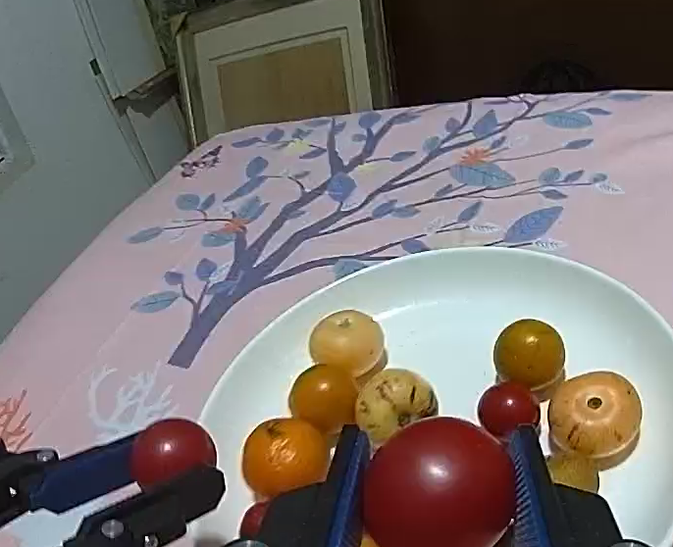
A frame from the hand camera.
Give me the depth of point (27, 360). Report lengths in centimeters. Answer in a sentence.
From the viewpoint of this photo, point (27, 360) is 49.4 centimetres away.
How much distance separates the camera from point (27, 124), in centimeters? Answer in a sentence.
The estimated depth of point (27, 124) from the camera is 135.7 centimetres.
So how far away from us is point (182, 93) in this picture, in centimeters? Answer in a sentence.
Looking through the camera, point (182, 93) is about 164.7 centimetres away.
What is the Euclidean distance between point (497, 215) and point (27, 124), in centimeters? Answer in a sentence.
The real-world distance between point (497, 215) and point (27, 124) is approximately 132.7 centimetres.
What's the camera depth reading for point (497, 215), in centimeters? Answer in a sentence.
The z-distance from the camera to point (497, 215) is 45.6 centimetres.
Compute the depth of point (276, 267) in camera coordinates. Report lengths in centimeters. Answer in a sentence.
Point (276, 267) appears at a camera distance of 49.1 centimetres.
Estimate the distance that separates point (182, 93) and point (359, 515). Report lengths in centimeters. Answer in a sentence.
The actual distance between point (182, 93) and point (359, 515) is close to 170.2 centimetres.
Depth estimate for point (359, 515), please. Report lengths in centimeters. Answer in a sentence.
Point (359, 515) is at a depth of 10.3 centimetres.
